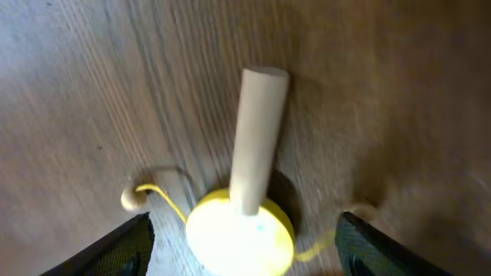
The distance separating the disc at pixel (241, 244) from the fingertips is 25 mm.
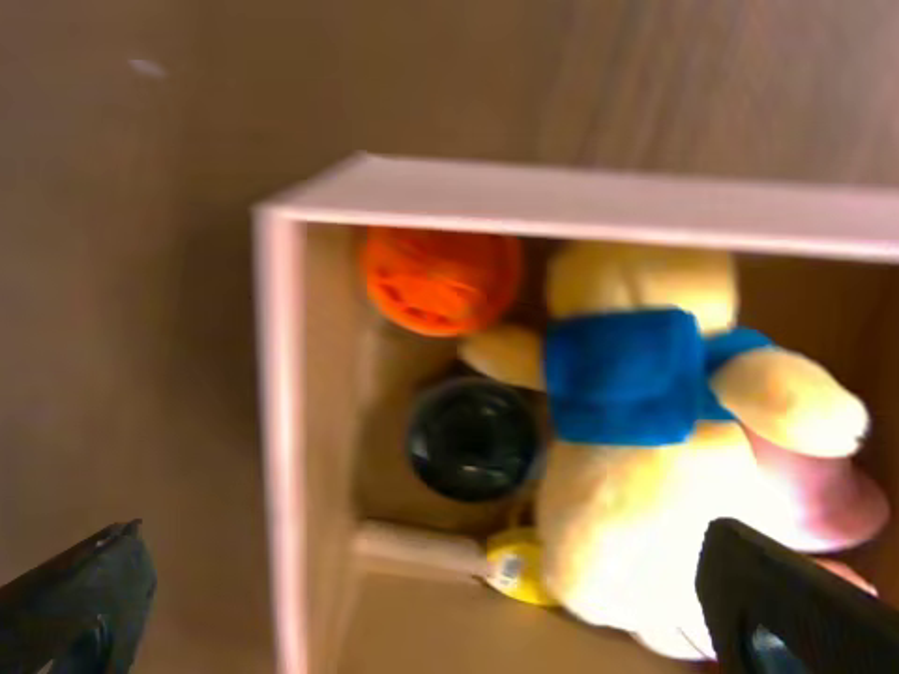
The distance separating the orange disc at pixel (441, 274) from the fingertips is 106 mm.
